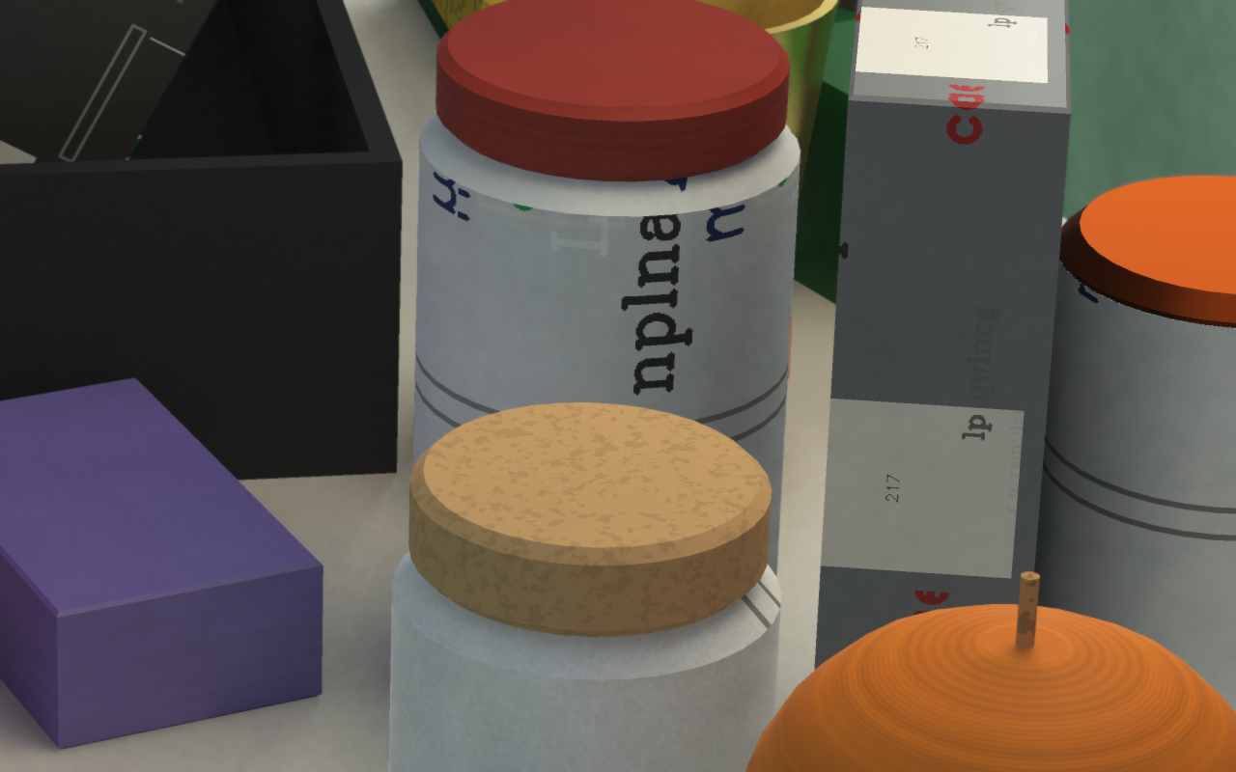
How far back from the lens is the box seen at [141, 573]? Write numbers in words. Nine hundred sixty-four millimetres.
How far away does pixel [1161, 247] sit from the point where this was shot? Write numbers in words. Eight hundred ninety-nine millimetres.
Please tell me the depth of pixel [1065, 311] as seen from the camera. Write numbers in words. Nine hundred two millimetres.
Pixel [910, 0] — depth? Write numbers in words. Eight hundred sixty-four millimetres.
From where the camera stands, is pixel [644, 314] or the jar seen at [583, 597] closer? The jar seen at [583, 597].
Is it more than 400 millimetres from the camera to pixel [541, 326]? Yes.
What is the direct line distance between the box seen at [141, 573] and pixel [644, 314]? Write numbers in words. One hundred twenty-two millimetres.
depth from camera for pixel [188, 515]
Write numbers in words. Nine hundred eighty-eight millimetres.
